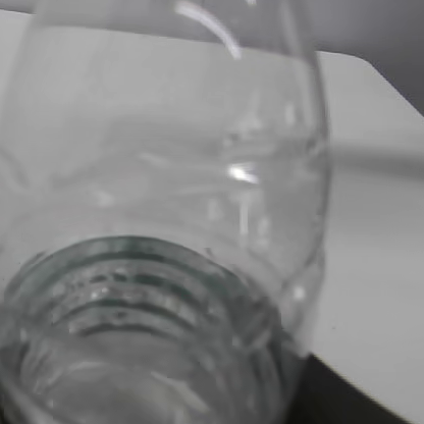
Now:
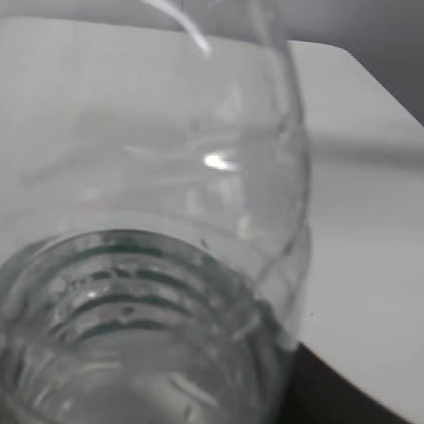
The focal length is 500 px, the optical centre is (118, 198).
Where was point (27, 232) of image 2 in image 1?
[39, 236]
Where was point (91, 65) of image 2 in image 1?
[108, 72]
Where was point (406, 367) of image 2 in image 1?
out of view
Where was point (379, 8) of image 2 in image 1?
[401, 19]
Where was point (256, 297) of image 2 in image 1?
[270, 307]
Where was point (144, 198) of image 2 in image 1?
[158, 204]
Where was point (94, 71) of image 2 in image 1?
[111, 78]
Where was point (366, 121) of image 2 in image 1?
[386, 132]
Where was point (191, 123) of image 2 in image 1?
[207, 131]
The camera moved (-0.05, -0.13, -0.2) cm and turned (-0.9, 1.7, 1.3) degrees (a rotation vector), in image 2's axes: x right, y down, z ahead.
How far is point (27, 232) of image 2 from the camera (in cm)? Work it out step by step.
Same point in image 1: (39, 236)
Lens distortion: small
Corrected for the turn = (39, 236) rotated by (0.9, -1.7, -1.3) degrees = (25, 230)
Disparity in x = 25 − 27 = -2 px, too small to triangulate
Depth ≈ 26.6 cm
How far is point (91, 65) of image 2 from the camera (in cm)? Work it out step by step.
Same point in image 1: (108, 72)
Lens distortion: small
Corrected for the turn = (108, 72) rotated by (0.9, -1.7, -1.3) degrees = (90, 64)
Disparity in x = 90 − 91 = -1 px, too small to triangulate
Depth ≈ 46.1 cm
